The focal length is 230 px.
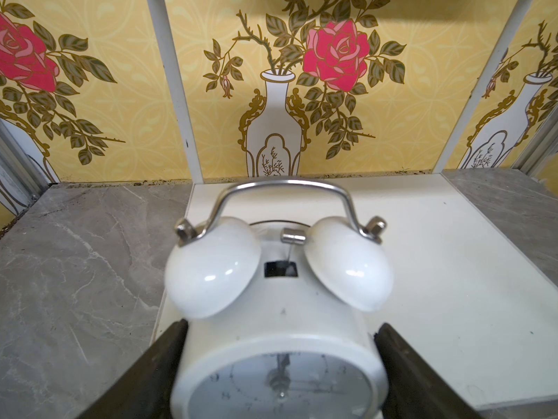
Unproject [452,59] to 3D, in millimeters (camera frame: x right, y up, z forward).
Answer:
(344, 278, 458)

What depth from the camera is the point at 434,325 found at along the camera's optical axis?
157mm

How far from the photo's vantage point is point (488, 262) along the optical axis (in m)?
0.19

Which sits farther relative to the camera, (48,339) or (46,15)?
(46,15)

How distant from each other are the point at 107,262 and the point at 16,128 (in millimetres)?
336

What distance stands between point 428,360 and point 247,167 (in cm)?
48.1

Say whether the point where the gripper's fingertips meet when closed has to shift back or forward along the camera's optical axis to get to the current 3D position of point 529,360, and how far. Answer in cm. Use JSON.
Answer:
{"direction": "forward", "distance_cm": 4.8}

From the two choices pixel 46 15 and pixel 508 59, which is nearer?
pixel 46 15

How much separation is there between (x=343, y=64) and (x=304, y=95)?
3.43 inches

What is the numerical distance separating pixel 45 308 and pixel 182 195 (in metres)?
0.26

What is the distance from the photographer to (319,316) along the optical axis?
0.07 metres

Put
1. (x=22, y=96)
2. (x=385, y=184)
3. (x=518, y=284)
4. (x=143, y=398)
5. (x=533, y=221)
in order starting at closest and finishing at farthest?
1. (x=143, y=398)
2. (x=518, y=284)
3. (x=385, y=184)
4. (x=22, y=96)
5. (x=533, y=221)

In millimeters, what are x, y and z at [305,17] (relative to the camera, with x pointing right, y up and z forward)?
(45, 305, 389)

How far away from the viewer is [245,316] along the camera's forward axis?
70 mm

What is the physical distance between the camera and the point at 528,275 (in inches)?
7.30

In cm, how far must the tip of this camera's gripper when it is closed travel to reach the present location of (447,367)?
11.7

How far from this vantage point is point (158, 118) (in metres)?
0.46

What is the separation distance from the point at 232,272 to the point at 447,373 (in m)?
0.15

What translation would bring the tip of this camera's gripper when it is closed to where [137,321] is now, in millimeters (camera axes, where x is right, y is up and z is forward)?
(-187, -90, 214)

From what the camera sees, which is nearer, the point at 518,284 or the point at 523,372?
the point at 523,372

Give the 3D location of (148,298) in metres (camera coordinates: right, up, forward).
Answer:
(-0.186, -0.117, 0.334)

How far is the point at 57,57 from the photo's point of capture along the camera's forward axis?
382 mm

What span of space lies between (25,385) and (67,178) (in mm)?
415

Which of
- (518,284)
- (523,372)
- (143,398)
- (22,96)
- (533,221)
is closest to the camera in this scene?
(143,398)

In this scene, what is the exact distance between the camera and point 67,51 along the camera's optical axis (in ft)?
1.24

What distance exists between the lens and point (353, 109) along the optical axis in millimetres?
497

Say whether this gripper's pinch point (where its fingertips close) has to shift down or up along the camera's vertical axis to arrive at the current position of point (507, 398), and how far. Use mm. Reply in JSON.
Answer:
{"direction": "down", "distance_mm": 49}
